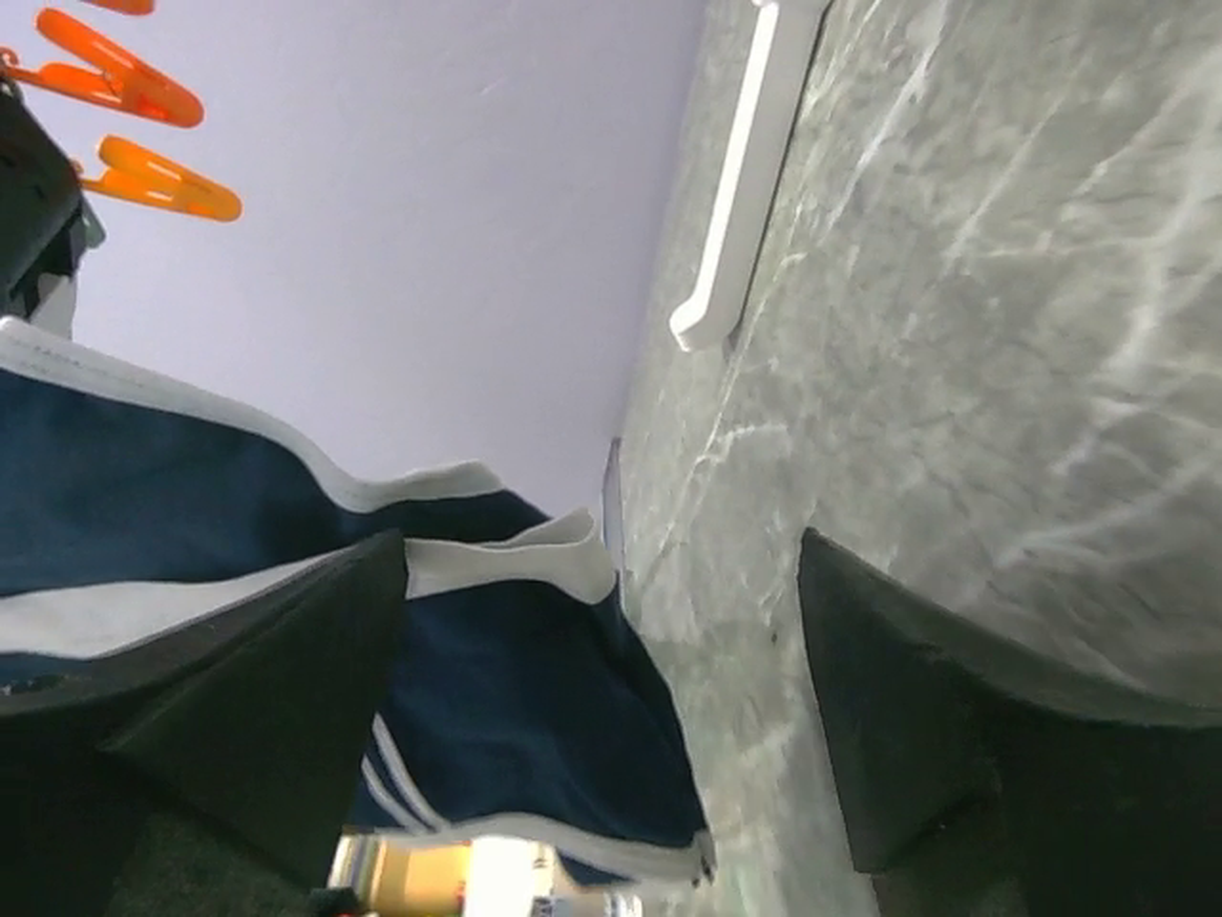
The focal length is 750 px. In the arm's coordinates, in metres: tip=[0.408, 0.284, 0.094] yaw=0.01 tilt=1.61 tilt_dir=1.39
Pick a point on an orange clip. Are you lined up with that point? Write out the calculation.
Orange clip: at (125, 85)
Going straight down, the gripper lands at: (983, 598)
Offset right in the picture: about 0.002 m
Offset up in the picture: about 0.215 m
Picture right, in the arm's axes = (cos(yaw), sin(yaw)) = (cos(0.01), sin(0.01)) = (1.000, 0.010)
Picture up, in the arm's axes = (-sin(yaw), cos(yaw)) = (-0.010, 1.000)
Move = offset right * picture right + offset up * picture up = 0.002 * (1.000, 0.010) + 0.215 * (-0.010, 1.000) = (0.000, 0.215) m
New position = tip + move = (0.408, 0.284) + (0.000, 0.215) = (0.408, 0.499) m
Length of the move = sqrt(0.000^2 + 0.215^2) = 0.215 m
Lined up (within 0.02 m)? 0.215 >= 0.02, so no
